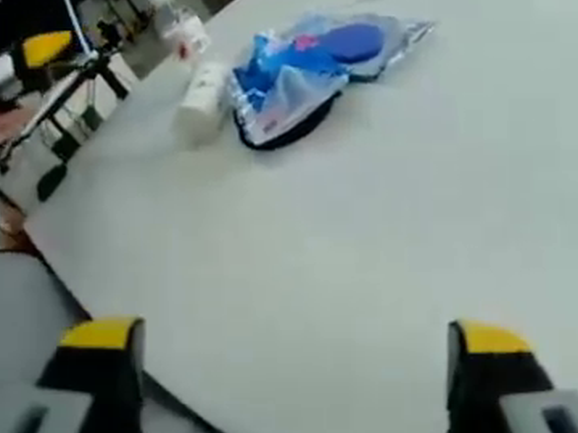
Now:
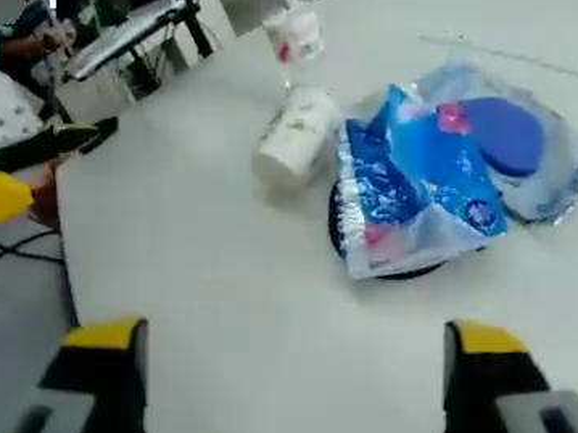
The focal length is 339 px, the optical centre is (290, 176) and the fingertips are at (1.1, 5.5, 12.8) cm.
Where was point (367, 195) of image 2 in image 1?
[255, 100]
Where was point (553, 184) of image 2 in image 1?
[388, 51]
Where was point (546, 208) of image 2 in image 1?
[383, 64]
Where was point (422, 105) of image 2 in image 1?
[282, 42]
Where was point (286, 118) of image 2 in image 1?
[193, 82]
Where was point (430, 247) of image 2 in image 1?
[299, 105]
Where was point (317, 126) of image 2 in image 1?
[215, 81]
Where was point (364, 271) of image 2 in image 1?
[262, 137]
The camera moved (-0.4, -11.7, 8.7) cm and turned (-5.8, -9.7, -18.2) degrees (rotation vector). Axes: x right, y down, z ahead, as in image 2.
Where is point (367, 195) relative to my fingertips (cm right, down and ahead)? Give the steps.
Same point in image 1: (255, 100)
Lens distortion: small
Without the rotation = (255, 100) rotated by (5.8, 9.7, 18.2) degrees = (343, 65)
Disparity in y = 65 - 195 = -130 px
Pixels from centre = 65 - 176 = -111 px
Depth = (focal length * move down - pixels from centre * move ahead) / disparity = (339 * (-11.7) - (-111) * 8.7) / (-130) = (-3966.3 - (-965.7)) / (-130) = -3000.6 / (-130) = 23.1 cm
Right of the camera: about 5.4 cm
Down from the camera: about 1.3 cm
From the fingertips = (right, down, depth) - fingertips = (5.4, 1.3, 23.1) - (1.1, 5.5, 12.8) = (4.3, -4.2, 10.3) cm
Would the fingertips close on that exact spot? no
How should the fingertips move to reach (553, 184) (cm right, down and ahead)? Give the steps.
Same point in image 1: (388, 51)
Lens distortion: too large to triangulate
Estimated depth: about 19.8 cm
Right of the camera: about 19.7 cm
Down from the camera: about 0.6 cm
From the fingertips = (right, down, depth) - fingertips = (19.7, 0.6, 19.8) - (1.1, 5.5, 12.8) = (18.6, -4.9, 7.0) cm
Would the fingertips close on that exact spot? no
